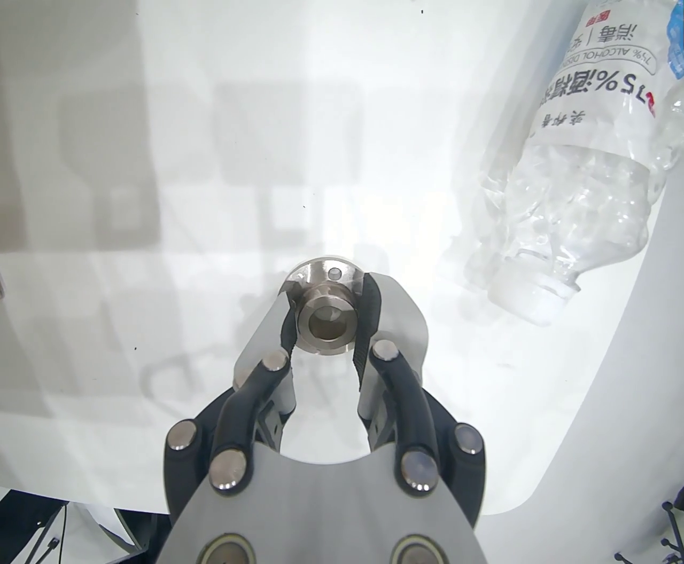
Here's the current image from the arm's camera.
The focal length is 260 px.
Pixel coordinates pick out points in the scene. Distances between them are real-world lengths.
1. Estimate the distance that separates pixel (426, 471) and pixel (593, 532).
Around 180.3 centimeters.
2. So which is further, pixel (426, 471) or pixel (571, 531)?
Pixel (571, 531).
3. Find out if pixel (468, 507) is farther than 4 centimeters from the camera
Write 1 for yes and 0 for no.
1
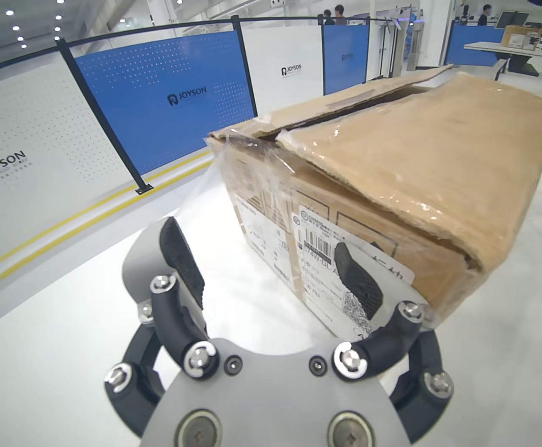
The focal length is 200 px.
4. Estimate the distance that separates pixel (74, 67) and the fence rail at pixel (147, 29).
Around 61.4 centimeters.
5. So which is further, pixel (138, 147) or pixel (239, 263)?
Pixel (138, 147).
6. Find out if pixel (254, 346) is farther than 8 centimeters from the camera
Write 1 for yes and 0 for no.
1
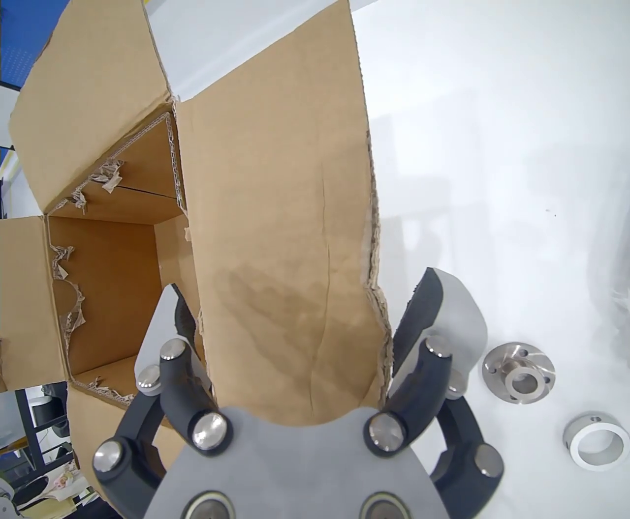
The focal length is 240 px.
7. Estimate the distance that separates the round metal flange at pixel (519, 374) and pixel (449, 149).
Around 21.0 centimeters.
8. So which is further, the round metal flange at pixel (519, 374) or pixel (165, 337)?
The round metal flange at pixel (519, 374).
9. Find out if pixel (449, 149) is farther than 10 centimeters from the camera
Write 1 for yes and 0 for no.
1
